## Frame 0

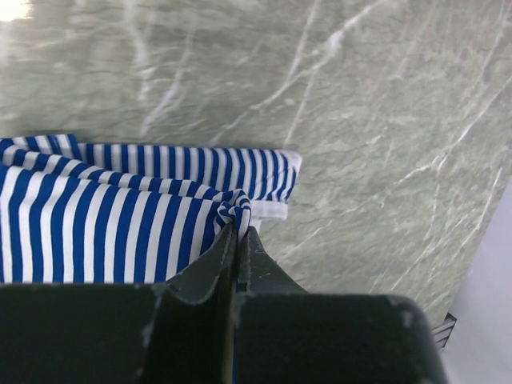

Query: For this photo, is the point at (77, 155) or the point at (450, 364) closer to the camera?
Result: I'd say the point at (77, 155).
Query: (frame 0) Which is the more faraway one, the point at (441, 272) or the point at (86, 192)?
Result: I'd go with the point at (441, 272).
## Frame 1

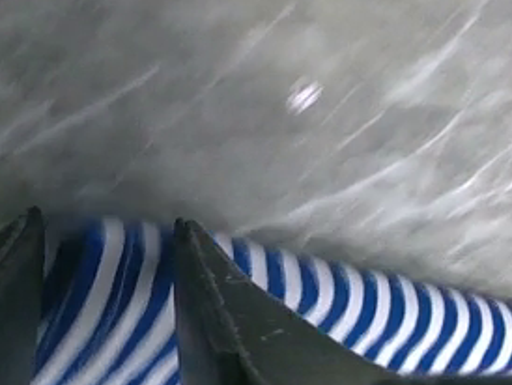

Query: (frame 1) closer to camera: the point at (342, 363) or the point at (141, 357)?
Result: Pretty sure it's the point at (342, 363).
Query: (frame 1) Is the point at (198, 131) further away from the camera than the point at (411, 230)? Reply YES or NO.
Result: NO
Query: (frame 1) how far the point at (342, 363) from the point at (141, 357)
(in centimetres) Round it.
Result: ~10 cm
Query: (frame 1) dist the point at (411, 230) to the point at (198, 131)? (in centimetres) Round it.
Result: Straight line: 7 cm.
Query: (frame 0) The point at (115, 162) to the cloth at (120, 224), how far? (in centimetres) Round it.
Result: Close to 5 cm.
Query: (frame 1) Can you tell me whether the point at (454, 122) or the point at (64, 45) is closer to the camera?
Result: The closer one is the point at (64, 45).
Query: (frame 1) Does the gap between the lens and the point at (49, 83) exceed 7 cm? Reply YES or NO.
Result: YES
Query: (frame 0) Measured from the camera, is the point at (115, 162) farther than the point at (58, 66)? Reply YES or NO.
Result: YES
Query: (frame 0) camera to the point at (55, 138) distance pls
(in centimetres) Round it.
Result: I'd say 18 cm.
